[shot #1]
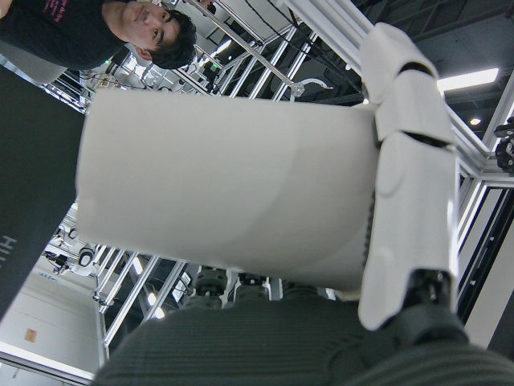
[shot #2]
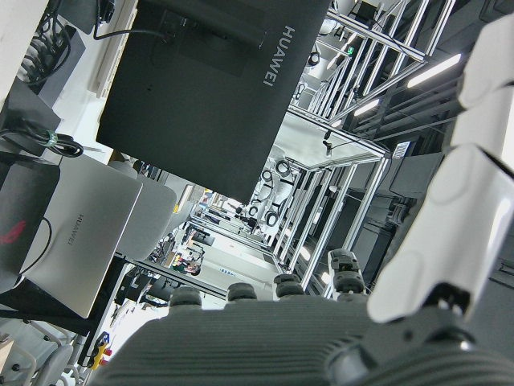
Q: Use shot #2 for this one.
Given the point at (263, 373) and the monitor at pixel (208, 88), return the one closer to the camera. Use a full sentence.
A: Checking the point at (263, 373) against the monitor at pixel (208, 88), the one with less depth is the point at (263, 373).
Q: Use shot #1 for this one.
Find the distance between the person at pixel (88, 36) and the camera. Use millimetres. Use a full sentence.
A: The estimated depth of the person at pixel (88, 36) from the camera is 1245 millimetres.
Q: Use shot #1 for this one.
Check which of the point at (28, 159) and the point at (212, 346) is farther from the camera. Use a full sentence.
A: Looking at the point at (28, 159) and the point at (212, 346), the one further back is the point at (28, 159).
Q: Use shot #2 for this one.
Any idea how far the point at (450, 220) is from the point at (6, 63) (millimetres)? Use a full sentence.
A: The Euclidean distance from the point at (450, 220) to the point at (6, 63) measures 528 millimetres.
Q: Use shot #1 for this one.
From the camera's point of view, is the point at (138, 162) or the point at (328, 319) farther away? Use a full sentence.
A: Between the point at (138, 162) and the point at (328, 319), the one that lies farther from the camera is the point at (138, 162).
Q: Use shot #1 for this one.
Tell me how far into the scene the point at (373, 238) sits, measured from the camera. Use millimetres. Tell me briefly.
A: The depth of the point at (373, 238) is 81 millimetres.
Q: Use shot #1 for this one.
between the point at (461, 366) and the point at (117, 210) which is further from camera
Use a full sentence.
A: Of the point at (461, 366) and the point at (117, 210), the camera is farther from the point at (117, 210).
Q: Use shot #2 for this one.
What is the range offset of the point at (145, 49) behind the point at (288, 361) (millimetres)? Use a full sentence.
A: Subtracting the depth of the point at (288, 361) from that of the point at (145, 49) gives 585 millimetres.
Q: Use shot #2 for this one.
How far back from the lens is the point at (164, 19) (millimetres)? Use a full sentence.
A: Relative to the camera, the point at (164, 19) sits at a depth of 666 millimetres.
